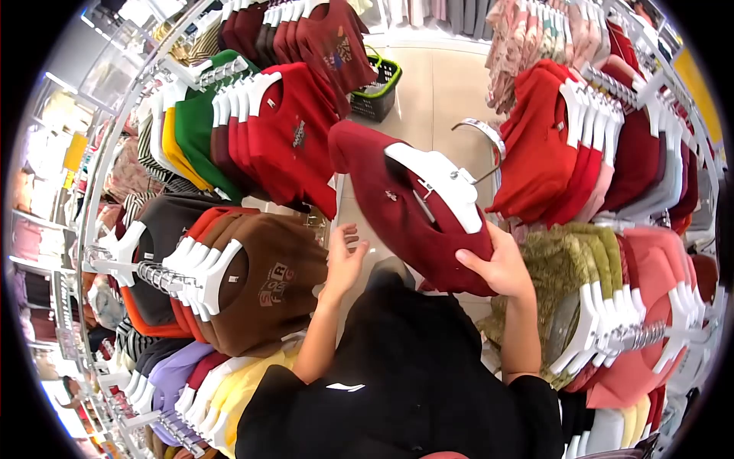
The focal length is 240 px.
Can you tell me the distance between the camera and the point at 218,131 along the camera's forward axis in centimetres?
56.4

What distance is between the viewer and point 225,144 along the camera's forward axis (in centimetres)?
58.6

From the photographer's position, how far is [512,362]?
34.7 centimetres

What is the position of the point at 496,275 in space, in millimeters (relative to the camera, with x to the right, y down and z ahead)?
(168, 58, 291)

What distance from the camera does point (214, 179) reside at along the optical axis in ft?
2.130

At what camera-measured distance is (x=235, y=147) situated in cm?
57.5

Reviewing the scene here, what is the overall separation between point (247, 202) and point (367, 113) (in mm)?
1127

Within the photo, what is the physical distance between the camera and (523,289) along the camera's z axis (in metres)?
0.288

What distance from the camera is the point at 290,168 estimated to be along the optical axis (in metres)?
0.747

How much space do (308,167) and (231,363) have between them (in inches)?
29.99

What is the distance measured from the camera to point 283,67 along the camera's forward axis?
0.583 metres

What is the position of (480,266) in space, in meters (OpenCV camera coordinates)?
(0.148, 0.046, 0.303)

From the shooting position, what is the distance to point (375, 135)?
30.5 centimetres

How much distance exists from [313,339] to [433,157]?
36.0 cm

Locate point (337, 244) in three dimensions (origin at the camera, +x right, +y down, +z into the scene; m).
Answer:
(-0.069, 0.022, 0.452)

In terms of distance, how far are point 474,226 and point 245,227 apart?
1.661ft
